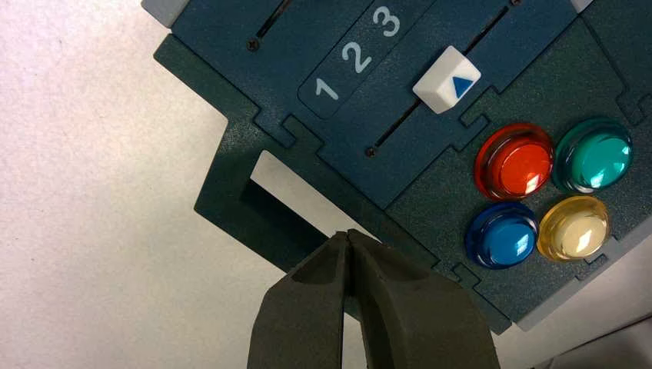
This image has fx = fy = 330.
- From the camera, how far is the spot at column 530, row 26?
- Its depth is about 0.111 metres.
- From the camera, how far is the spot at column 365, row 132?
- Its depth is about 0.118 metres.
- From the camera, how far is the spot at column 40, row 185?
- Its depth is about 0.196 metres.
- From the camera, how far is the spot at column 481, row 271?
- Its depth is about 0.147 metres.
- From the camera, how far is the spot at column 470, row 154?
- Its depth is about 0.126 metres.
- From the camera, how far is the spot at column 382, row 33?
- Its depth is about 0.107 metres.
